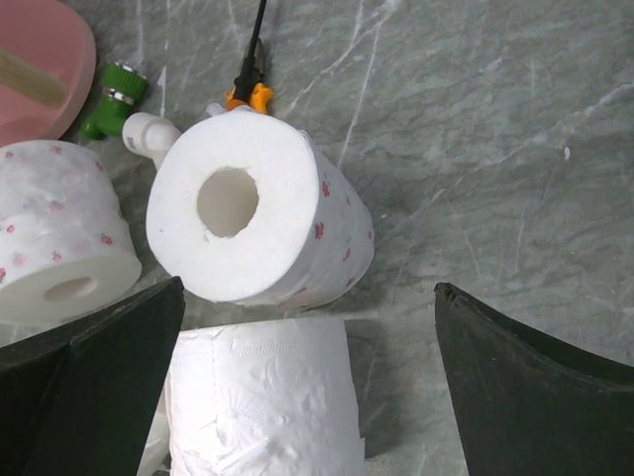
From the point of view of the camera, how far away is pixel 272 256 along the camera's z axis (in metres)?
0.220

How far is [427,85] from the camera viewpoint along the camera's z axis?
0.328m

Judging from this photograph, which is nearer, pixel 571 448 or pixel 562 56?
pixel 571 448

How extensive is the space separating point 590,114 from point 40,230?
0.393 metres

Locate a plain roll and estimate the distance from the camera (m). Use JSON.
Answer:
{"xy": [262, 398], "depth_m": 0.220}

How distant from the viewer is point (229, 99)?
0.371 metres

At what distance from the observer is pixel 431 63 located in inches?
12.99

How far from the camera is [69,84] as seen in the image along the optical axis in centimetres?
43.5

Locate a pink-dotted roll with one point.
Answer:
(252,219)

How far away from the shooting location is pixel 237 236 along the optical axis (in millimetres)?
230

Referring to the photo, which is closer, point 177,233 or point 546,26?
point 177,233

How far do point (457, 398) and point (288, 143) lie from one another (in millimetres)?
154

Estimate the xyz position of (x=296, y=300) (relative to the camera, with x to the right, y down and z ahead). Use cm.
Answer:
(-1.3, 3.9, 27.0)

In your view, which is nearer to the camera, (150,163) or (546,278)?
(546,278)

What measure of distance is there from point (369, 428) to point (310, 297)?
0.107 m

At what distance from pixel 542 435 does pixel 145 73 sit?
1.544ft

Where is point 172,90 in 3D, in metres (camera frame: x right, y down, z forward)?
(-0.142, -0.145, 0.422)

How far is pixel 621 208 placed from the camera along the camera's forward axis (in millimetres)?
266

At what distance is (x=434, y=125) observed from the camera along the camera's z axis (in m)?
0.320
